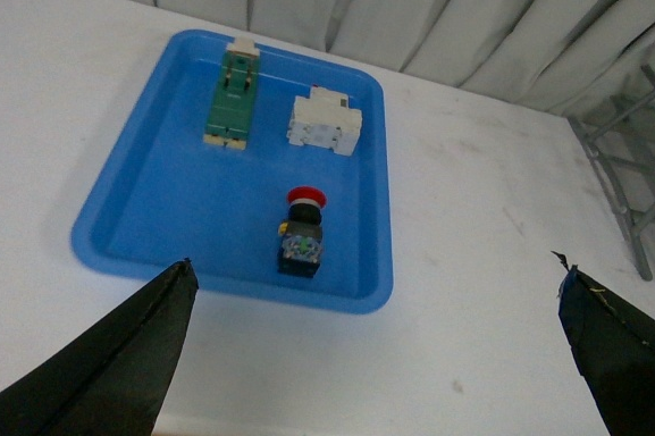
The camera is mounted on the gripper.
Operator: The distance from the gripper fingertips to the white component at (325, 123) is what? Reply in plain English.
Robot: The distance from the fingertips to the white component at (325, 123) is 16 in.
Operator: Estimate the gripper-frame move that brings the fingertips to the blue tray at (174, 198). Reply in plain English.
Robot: Using the gripper's own axes, the move from the fingertips to the blue tray at (174, 198) is 6 in to the left, 7 in down and 11 in forward.
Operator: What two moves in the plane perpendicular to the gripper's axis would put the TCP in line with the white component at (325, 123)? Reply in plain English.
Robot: The alignment correction needed for the white component at (325, 123) in the gripper's own frame is 1 in to the left and 5 in down.
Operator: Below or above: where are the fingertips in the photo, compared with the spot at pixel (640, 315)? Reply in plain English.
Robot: In the photo, the fingertips are above the spot at pixel (640, 315).
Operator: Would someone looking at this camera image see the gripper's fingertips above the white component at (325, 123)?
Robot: No.
